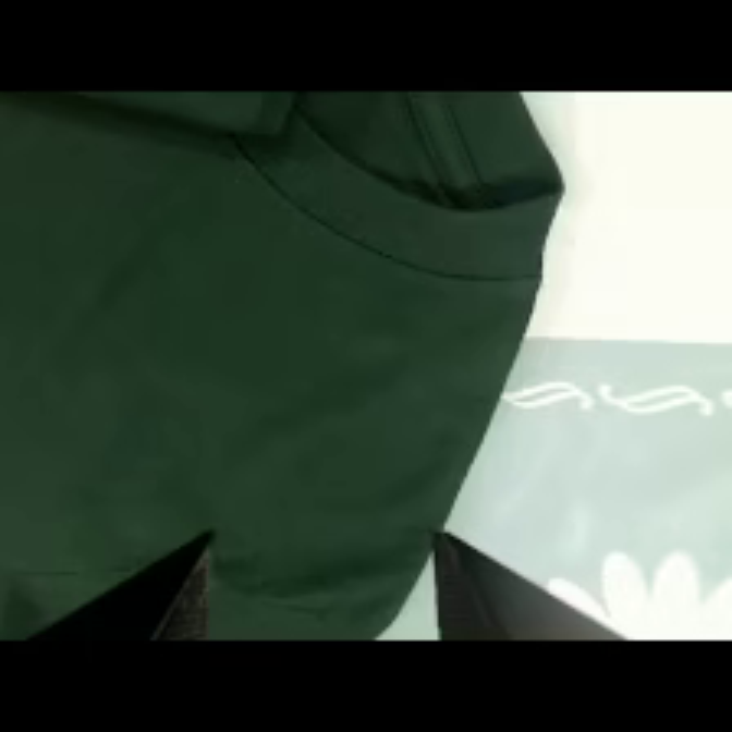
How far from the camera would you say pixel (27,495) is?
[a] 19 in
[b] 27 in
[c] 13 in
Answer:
c
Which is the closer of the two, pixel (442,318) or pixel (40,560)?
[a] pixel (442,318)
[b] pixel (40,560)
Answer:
a
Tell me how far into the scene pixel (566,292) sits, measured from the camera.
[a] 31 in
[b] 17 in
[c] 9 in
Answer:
c
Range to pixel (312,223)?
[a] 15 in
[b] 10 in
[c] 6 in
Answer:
b
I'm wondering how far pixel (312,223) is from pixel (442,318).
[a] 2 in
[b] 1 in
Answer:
a
